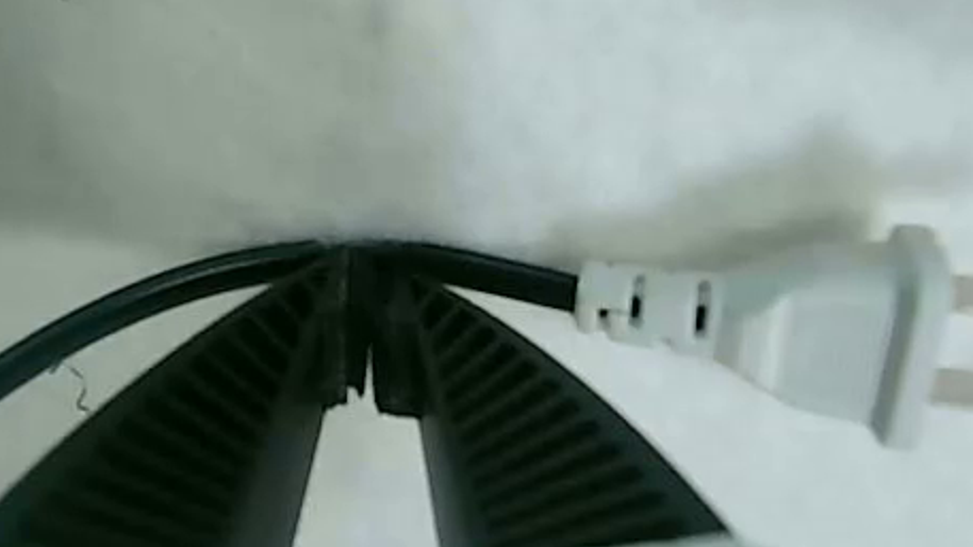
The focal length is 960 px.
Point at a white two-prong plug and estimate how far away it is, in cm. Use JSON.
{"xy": [827, 324], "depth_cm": 12.9}
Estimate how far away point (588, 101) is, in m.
0.135
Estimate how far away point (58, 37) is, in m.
0.131
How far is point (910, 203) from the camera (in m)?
0.142
